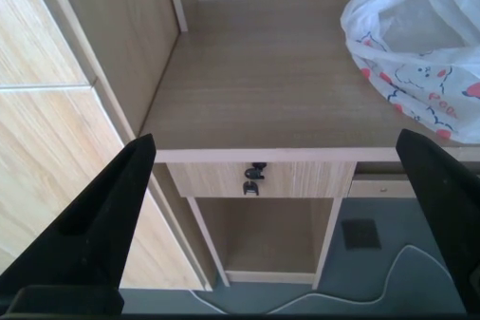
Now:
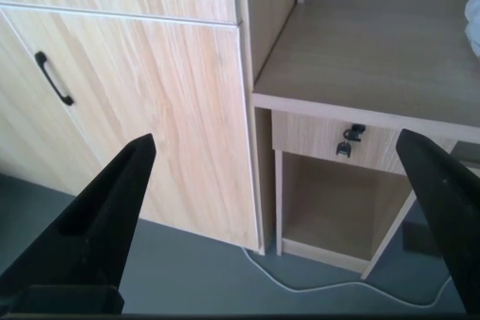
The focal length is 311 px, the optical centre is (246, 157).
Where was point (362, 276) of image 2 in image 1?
[313, 287]
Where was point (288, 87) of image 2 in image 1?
[176, 135]
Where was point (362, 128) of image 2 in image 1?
[263, 165]
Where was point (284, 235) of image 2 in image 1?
[226, 268]
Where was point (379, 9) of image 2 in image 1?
[265, 29]
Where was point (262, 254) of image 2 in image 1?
[209, 290]
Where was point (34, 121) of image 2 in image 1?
out of view
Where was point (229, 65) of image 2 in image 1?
[98, 126]
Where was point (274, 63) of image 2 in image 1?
[159, 107]
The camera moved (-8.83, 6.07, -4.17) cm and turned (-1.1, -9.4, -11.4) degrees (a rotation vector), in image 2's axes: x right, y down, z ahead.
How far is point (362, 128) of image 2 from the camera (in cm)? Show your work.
In image 1: (263, 165)
Lens distortion: small
With the camera's turn undone = (263, 165) rotated by (1.1, 9.4, 11.4) degrees = (313, 168)
Shift in x = 313 − 362 = -49 px
Pixels from centre = 313 − 246 = 67 px
Depth = (focal length × move right − pixels from centre × move ahead) / shift = (311 × (-8.83) − 67 × (-4.17)) / (-49) = (-2746.13 − (-279.39)) / (-49) = -2466.74 / (-49) = 50.3 cm
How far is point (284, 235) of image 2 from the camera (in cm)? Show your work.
In image 1: (226, 268)
Lens distortion: small
With the camera's turn undone = (226, 268) rotated by (1.1, 9.4, 11.4) degrees = (256, 260)
Shift in x = 256 − 284 = -28 px
Pixels from centre = 256 − 246 = 10 px
Depth = (focal length × move right − pixels from centre × move ahead) / shift = (311 × (-8.83) − 10 × (-4.17)) / (-28) = (-2746.13 − (-41.7)) / (-28) = -2704.43 / (-28) = 96.6 cm
